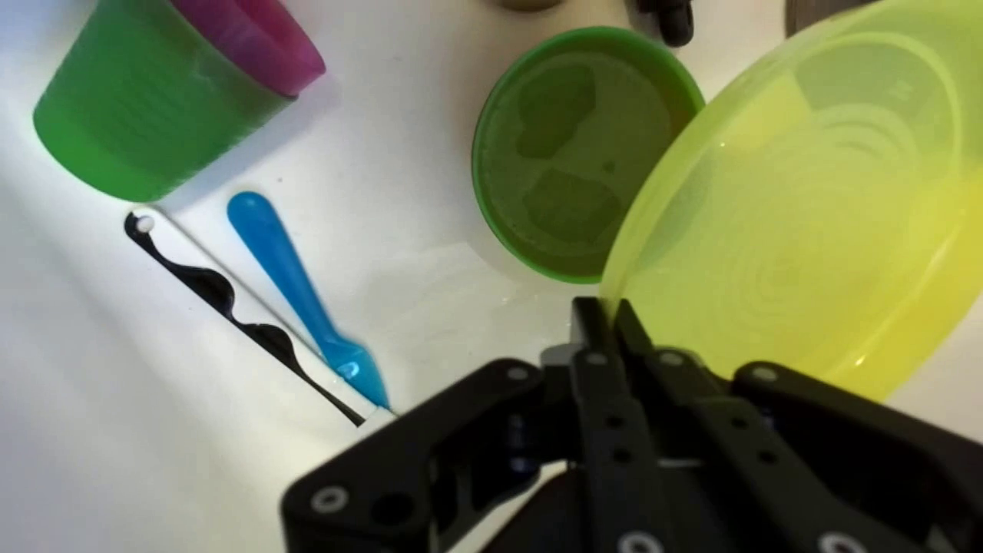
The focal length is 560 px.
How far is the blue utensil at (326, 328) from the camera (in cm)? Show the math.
Actual span ~ 14.1 cm
Edge pixels: (238, 194), (378, 405)
Span in the image = sqrt((378 - 238)**2 + (405 - 194)**2) = 253 px
Distance from the camera = focal length * actual span / span in the image = 560 * 14.1 / 253 = 31.2 cm
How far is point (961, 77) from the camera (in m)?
0.171
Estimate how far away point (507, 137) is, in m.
0.280
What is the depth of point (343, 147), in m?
0.293
